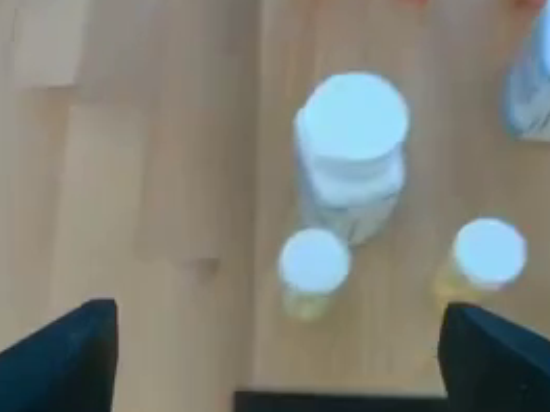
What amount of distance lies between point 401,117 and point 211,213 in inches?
6.15

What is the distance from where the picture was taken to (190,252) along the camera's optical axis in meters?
0.38

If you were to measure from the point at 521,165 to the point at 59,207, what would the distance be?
0.845 ft

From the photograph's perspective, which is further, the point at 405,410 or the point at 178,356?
the point at 178,356

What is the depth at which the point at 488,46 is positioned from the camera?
38.1cm

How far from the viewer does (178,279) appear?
1.234 feet

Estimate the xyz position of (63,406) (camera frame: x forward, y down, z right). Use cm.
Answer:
(7.8, 2.4, -2.5)

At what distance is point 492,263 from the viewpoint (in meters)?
0.27

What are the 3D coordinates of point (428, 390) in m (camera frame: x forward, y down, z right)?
(0.307, 0.083, 0.068)

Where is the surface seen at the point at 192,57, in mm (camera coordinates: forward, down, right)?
(436, -96, -54)

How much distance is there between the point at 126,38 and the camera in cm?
43.9

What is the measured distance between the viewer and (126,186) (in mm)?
400

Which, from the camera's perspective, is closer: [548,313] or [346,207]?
[346,207]

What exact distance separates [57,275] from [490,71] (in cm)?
26.5

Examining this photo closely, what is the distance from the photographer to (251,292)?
37.4cm

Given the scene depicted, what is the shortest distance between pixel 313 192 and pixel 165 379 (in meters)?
0.14

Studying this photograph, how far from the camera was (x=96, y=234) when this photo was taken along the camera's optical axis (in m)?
0.39

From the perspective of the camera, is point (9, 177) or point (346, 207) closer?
point (346, 207)

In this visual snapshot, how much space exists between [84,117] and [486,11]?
9.66 inches

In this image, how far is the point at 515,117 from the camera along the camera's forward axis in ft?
1.15

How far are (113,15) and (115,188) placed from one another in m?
0.12

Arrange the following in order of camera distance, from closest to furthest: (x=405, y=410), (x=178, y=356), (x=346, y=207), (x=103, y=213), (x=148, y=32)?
1. (x=405, y=410)
2. (x=346, y=207)
3. (x=178, y=356)
4. (x=103, y=213)
5. (x=148, y=32)

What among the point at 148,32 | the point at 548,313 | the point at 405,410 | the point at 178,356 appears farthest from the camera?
the point at 148,32
